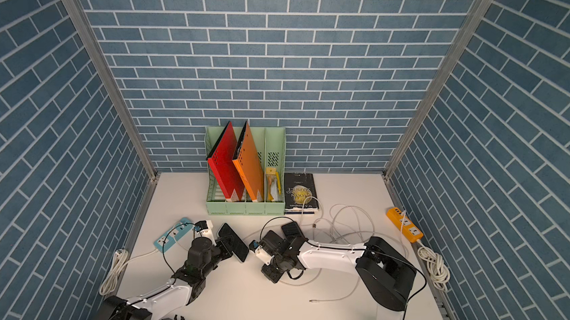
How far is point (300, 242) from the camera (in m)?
0.68
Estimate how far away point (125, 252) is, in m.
0.96
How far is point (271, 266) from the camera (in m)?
0.81
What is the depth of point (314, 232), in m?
1.02
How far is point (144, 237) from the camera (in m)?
1.00
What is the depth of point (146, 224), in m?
1.05
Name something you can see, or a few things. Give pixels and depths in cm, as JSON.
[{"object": "yellow small booklet", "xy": [274, 181], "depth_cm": 114.1}, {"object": "green plastic file organizer", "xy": [269, 143], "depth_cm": 109.0}, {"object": "orange folder", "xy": [246, 160], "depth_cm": 96.1}, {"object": "red folder", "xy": [220, 158], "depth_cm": 88.5}]
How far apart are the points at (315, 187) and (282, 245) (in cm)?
49.7
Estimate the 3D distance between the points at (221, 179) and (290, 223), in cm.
34.0
